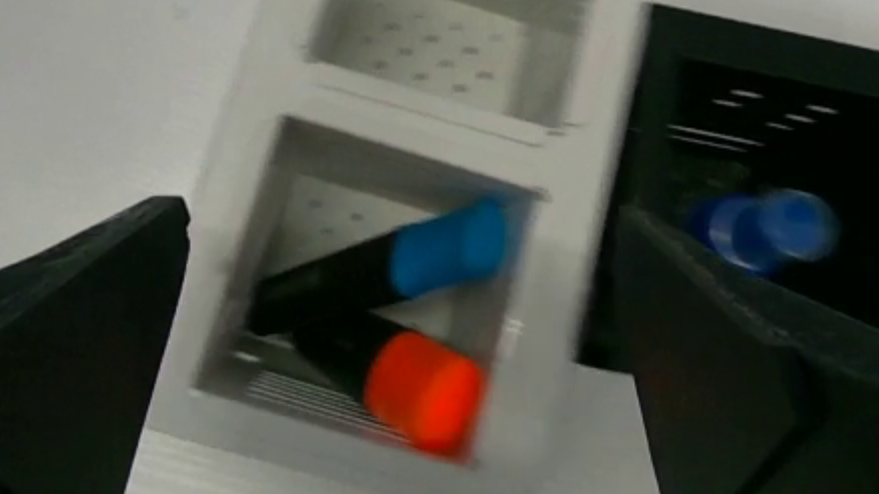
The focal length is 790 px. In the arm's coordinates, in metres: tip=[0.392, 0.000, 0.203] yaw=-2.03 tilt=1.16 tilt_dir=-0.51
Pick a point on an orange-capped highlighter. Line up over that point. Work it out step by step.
Orange-capped highlighter: pixel (423, 389)
Going straight down, the gripper lands at: (363, 277)
Gap right in the image: about 0.014 m
Gap up in the image: about -0.032 m
Image right, in the arm's axes = (cos(yaw), sin(yaw)) = (cos(-2.03), sin(-2.03)) = (-0.443, -0.896)
Image up, in the arm's axes = (-sin(yaw), cos(yaw)) = (0.896, -0.443)
Move = gap right * image right + gap up * image up = 0.014 * (-0.443, -0.896) + (-0.032) * (0.896, -0.443) = (-0.035, 0.002) m
Target = tip + move = (0.392, 0.000) + (-0.035, 0.002) = (0.357, 0.002) m
Distance to move = sqrt((-0.035)^2 + 0.002^2) = 0.035 m
Already lined up (within 0.02 m)? 0.035 >= 0.02, so no
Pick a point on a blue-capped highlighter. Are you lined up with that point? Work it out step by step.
Blue-capped highlighter: pixel (459, 247)
Going straight down, the gripper lands at: (363, 277)
Gap right in the image: about 0.026 m
Gap up in the image: about 0.007 m
Image right, in the arm's axes = (cos(yaw), sin(yaw)) = (cos(-2.03), sin(-2.03)) = (-0.443, -0.896)
Image up, in the arm's axes = (-sin(yaw), cos(yaw)) = (0.896, -0.443)
Move = gap right * image right + gap up * image up = 0.026 * (-0.443, -0.896) + 0.007 * (0.896, -0.443) = (-0.005, -0.026) m
Target = tip + move = (0.392, 0.000) + (-0.005, -0.026) = (0.387, -0.026) m
Distance to move = sqrt((-0.005)^2 + (-0.026)^2) = 0.026 m
Lined up (within 0.02 m)? 0.026 >= 0.02, so no
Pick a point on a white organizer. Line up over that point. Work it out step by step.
White organizer: pixel (441, 57)
Going straight down, the gripper lands at: (363, 277)
Gap right in the image: about 0.031 m
Gap up in the image: about 0.097 m
Image right, in the arm's axes = (cos(yaw), sin(yaw)) = (cos(-2.03), sin(-2.03)) = (-0.443, -0.896)
Image up, in the arm's axes = (-sin(yaw), cos(yaw)) = (0.896, -0.443)
Move = gap right * image right + gap up * image up = 0.031 * (-0.443, -0.896) + 0.097 * (0.896, -0.443) = (0.073, -0.071) m
Target = tip + move = (0.392, 0.000) + (0.073, -0.071) = (0.465, -0.071) m
Distance to move = sqrt(0.073^2 + (-0.071)^2) = 0.102 m
Already lined up (within 0.02 m)? 0.102 >= 0.02, so no
